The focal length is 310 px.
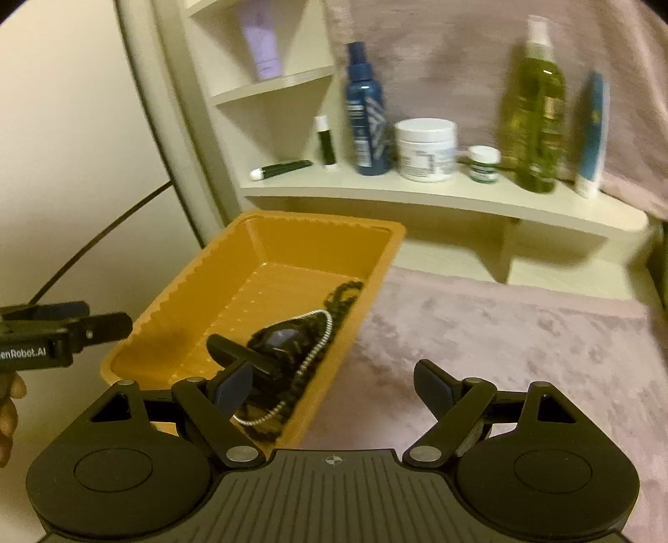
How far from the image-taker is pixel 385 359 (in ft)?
0.864

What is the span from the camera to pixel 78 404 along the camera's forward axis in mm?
382

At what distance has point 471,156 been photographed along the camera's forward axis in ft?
0.895

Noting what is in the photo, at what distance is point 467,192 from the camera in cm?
27.0

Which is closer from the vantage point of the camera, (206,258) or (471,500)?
(471,500)

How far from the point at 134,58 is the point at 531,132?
0.589m

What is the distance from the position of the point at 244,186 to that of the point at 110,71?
336mm

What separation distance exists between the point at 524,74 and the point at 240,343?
387 millimetres

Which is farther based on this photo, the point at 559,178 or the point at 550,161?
the point at 559,178

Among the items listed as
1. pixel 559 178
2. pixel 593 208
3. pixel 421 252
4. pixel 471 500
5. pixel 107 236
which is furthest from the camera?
pixel 107 236

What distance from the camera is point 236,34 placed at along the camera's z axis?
0.959 feet

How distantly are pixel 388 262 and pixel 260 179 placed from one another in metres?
0.218

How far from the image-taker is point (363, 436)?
0.704 feet

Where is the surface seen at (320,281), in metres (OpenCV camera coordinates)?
(-0.012, -0.008, 0.357)

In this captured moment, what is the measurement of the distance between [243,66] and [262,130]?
100 millimetres

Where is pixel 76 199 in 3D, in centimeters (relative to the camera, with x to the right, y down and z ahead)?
(-39.1, -13.7, 34.4)

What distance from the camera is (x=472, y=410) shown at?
7.2 cm

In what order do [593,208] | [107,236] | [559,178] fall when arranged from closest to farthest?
[593,208] < [559,178] < [107,236]

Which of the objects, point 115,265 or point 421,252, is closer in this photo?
point 421,252

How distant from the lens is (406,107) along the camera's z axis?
0.295 meters

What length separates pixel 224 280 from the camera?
35.0 cm

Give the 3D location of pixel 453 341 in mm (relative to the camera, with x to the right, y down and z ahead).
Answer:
(108, 47, 262)

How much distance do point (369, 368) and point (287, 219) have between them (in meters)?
0.192
